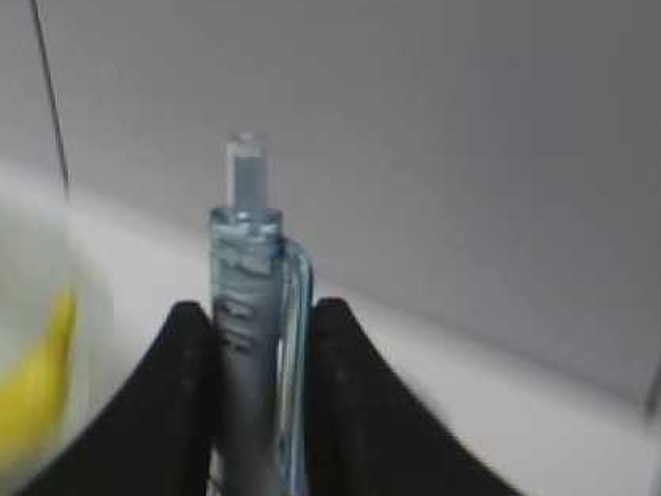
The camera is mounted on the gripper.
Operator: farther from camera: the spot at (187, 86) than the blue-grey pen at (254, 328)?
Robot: yes
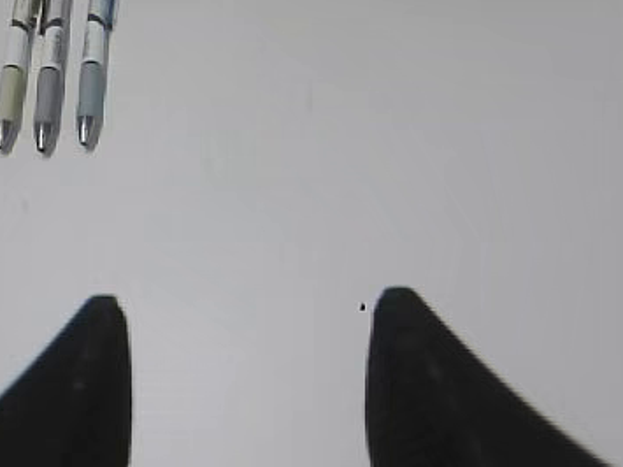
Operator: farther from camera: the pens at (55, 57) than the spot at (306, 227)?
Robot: yes
